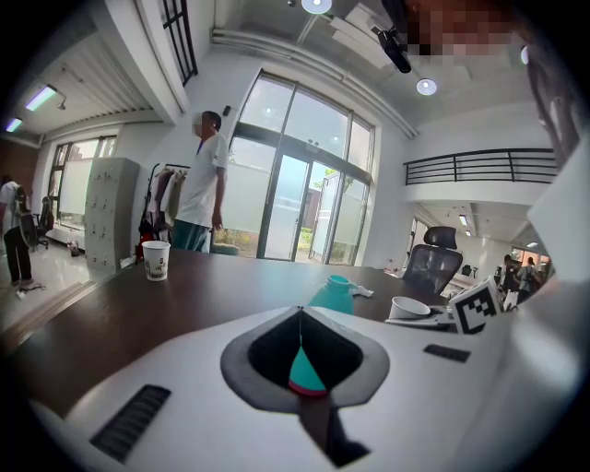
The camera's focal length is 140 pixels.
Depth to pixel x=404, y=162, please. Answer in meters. It's about 3.289 meters away.
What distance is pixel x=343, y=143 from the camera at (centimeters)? It's roughly 292.0 centimeters from the lens.
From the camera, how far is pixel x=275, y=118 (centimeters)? Depth: 233.7 centimeters.
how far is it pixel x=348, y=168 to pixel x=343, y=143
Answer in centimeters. I'd say 65.4 centimeters.
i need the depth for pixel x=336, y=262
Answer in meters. Maybe 3.381 meters.
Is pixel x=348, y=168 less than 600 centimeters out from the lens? Yes.
